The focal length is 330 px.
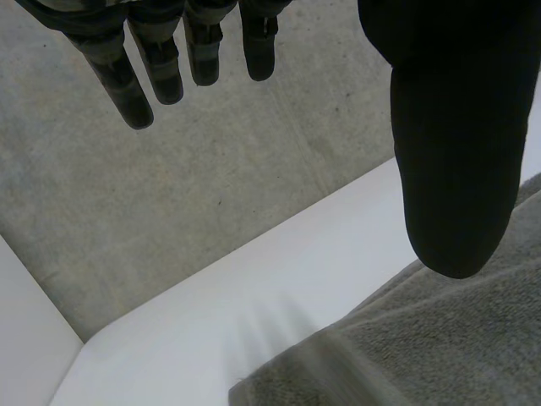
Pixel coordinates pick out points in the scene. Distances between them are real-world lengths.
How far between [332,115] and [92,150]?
473mm

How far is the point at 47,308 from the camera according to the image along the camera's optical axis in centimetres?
58.4

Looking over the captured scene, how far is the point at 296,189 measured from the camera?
0.70 m

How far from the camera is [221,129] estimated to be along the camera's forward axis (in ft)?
2.13

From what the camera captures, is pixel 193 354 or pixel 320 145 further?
pixel 320 145

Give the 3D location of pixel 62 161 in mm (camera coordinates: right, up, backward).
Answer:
(-375, 79, -591)

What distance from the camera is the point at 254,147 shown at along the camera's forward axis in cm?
66.8

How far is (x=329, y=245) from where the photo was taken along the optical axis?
1.655 ft

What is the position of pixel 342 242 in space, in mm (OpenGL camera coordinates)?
(106, -54, -491)

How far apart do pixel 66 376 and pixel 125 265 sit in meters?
0.20

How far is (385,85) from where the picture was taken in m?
0.72

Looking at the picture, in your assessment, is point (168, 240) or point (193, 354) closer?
point (193, 354)

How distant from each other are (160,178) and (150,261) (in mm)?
164

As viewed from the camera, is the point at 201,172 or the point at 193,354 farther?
the point at 201,172

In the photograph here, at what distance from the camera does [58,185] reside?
23.41 inches

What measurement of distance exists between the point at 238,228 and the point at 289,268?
0.679 feet

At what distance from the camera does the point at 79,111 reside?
1.923 ft

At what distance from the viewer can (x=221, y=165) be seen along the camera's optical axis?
0.66 metres

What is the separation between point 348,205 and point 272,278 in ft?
0.66

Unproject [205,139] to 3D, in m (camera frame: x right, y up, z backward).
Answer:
(-0.127, 0.128, -0.643)

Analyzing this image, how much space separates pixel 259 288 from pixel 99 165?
37.4cm
